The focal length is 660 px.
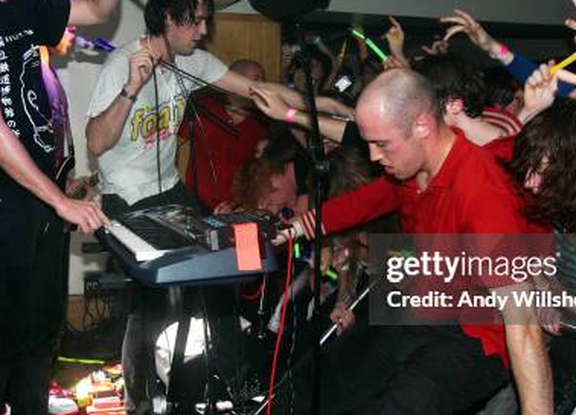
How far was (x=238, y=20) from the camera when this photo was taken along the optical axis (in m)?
5.49

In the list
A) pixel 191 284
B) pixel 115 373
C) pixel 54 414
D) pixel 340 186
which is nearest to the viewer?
pixel 191 284

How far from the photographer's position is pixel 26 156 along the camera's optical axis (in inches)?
81.3

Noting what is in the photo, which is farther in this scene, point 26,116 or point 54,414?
point 54,414

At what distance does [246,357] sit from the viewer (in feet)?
10.2

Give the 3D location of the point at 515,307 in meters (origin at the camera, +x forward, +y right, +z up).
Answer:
(1.66, 0.57, -0.25)

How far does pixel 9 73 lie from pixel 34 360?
3.48 feet

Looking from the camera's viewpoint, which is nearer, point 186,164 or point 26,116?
point 26,116

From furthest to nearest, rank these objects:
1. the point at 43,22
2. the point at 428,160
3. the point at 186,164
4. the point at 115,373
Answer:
the point at 186,164 > the point at 115,373 > the point at 43,22 > the point at 428,160

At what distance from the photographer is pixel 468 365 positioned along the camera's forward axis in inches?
75.0

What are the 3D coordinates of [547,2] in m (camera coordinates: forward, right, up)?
(6.90, 2.78, 2.19)

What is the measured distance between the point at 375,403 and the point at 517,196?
732 mm

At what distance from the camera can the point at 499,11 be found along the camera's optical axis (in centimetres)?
669

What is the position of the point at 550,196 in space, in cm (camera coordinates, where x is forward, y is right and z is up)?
(196, 78, 4)

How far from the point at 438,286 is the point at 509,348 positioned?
0.43 m

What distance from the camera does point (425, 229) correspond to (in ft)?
6.86

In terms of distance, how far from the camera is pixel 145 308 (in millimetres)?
2228

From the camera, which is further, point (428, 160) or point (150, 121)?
point (150, 121)

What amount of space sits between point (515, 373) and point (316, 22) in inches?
222

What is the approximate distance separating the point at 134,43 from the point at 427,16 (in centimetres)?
408

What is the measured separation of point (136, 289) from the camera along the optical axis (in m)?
2.55

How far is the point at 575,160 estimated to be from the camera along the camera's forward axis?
201cm

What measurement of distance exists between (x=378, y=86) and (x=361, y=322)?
0.89m
